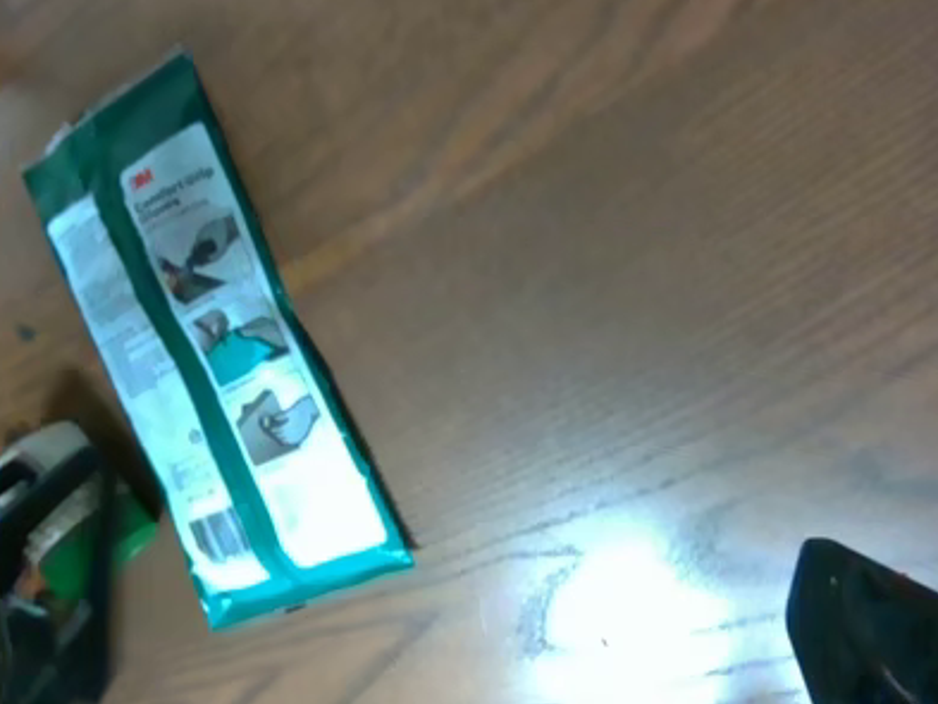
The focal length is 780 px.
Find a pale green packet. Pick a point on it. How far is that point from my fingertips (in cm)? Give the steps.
Where the fingertips would meet: at (375, 622), depth ≈ 9.5 cm
Pale green packet: at (227, 397), depth ≈ 42.3 cm
Forward = object depth - fingertip depth = 42.3 - 9.5 = 32.8 cm
Right of the fingertips ≈ -8.1 cm
Down from the fingertips ≈ -0.2 cm
Distance = sqrt(forward^2 + right^2 + down^2) = sqrt(32.8^2 + (-8.1)^2 + (-0.2)^2) = 33.8 cm
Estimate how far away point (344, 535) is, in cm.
41.5
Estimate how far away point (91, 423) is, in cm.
48.3
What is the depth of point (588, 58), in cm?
34.0
